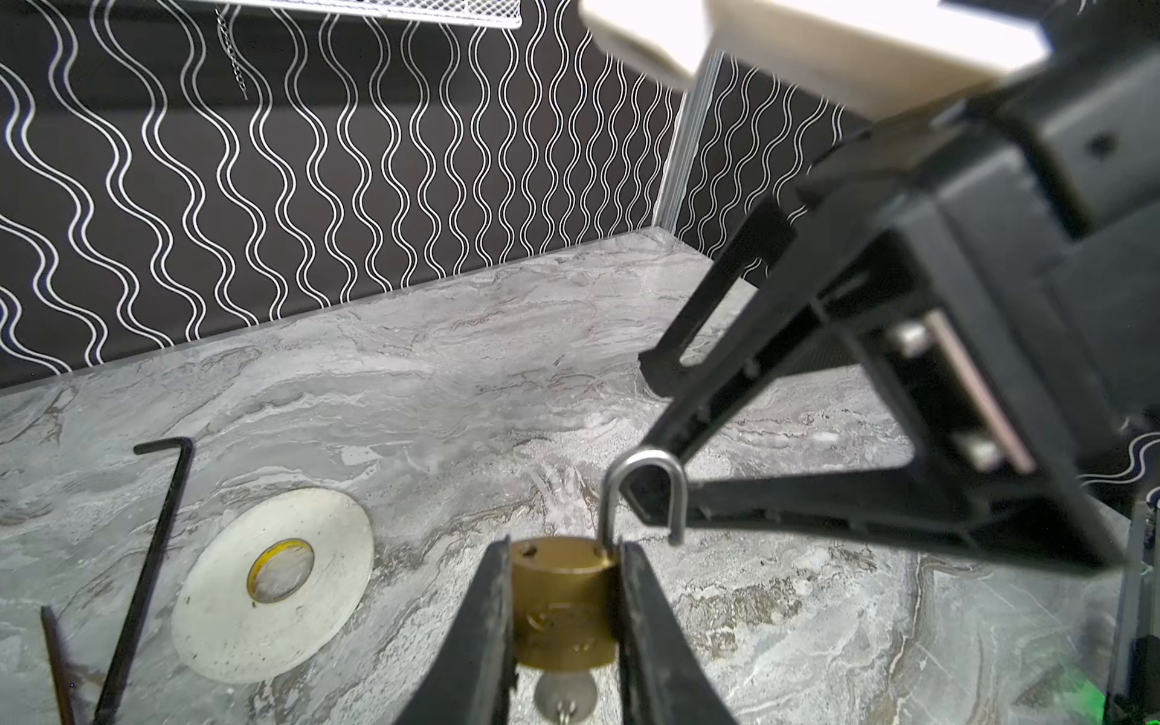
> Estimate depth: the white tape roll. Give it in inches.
11.5
